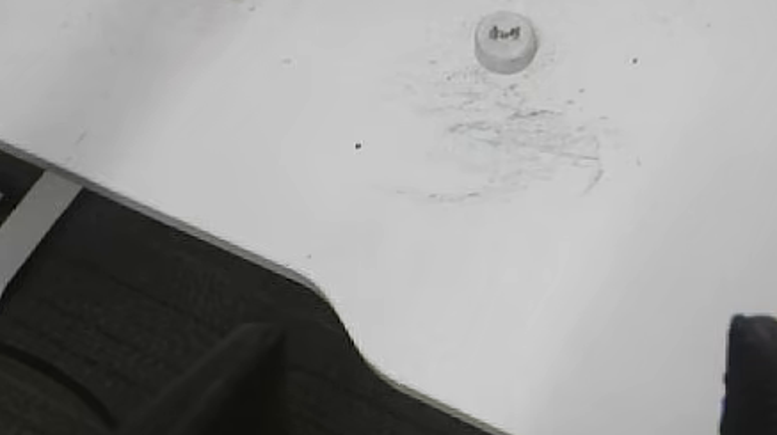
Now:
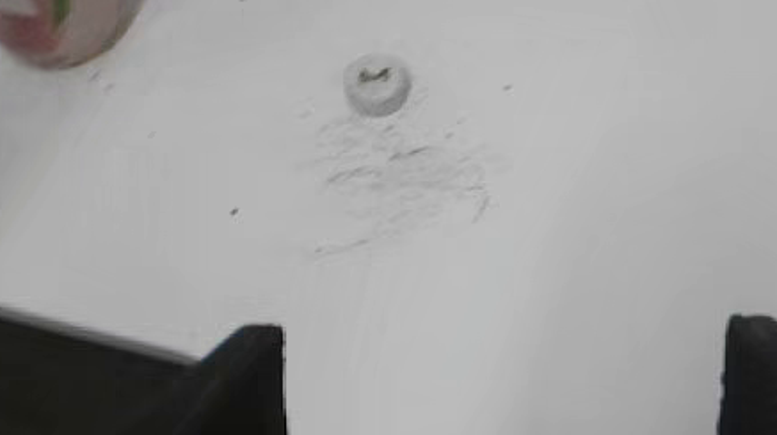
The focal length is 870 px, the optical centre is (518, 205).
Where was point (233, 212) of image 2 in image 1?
[355, 147]
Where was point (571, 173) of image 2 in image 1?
[687, 156]
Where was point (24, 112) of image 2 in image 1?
[170, 25]
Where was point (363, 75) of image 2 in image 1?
[494, 31]
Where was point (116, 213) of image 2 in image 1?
[245, 135]
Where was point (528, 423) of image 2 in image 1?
[612, 398]
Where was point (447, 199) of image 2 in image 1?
[560, 165]
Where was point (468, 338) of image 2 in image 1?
[564, 306]
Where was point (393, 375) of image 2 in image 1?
[487, 330]
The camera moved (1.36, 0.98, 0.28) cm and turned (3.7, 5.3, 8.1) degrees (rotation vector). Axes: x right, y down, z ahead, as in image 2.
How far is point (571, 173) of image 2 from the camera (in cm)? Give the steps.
Same point in image 1: (687, 156)
Lens distortion: small
With the camera's turn undone = (687, 156) rotated by (-3.7, -5.3, -8.1) degrees = (600, 195)
Parallax in x = 600 - 571 = 29 px
Pixels from centre = 600 - 518 = 82 px
Depth = (focal length * move right - pixels from centre * move ahead) / parallax = (870 * 1.36 - 82 * 0.28) / 29 = (1183.2 - 22.96) / 29 = 1160.24 / 29 = 40.0 cm
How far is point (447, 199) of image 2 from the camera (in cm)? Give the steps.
Same point in image 1: (560, 165)
Lens distortion: small
With the camera's turn undone = (560, 165) rotated by (-3.7, -5.3, -8.1) degrees = (478, 221)
Parallax in x = 478 - 447 = 31 px
Pixels from centre = 478 - 518 = -40 px
Depth = (focal length * move right - pixels from centre * move ahead) / parallax = (870 * 1.36 - (-40) * 0.28) / 31 = (1183.2 - (-11.2)) / 31 = 1194.4 / 31 = 38.5 cm
